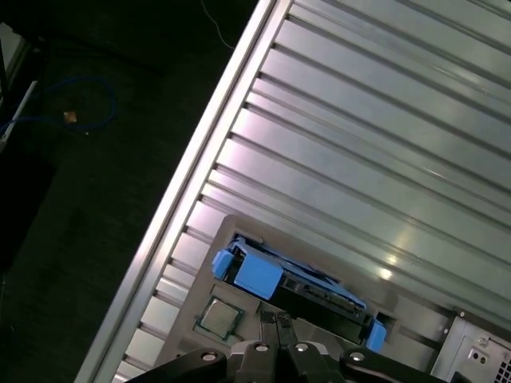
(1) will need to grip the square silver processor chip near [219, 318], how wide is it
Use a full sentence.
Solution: Edge to edge, the square silver processor chip near [219, 318] spans 3.6 cm.
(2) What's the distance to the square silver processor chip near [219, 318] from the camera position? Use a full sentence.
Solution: The depth of the square silver processor chip near [219, 318] is 33.6 cm.
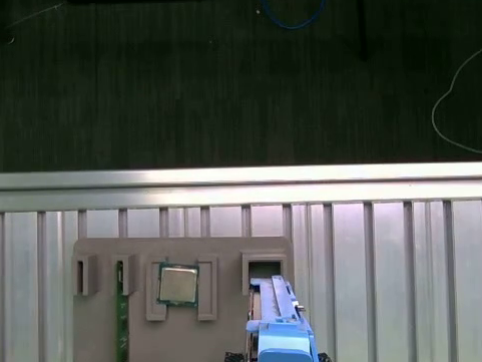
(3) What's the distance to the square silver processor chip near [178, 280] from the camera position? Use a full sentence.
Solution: The depth of the square silver processor chip near [178, 280] is 36.5 cm.
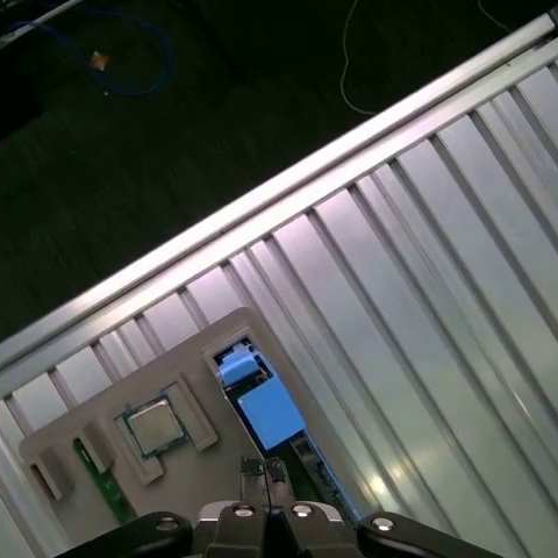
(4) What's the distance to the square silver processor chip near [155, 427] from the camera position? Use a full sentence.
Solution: The depth of the square silver processor chip near [155, 427] is 33.7 cm.
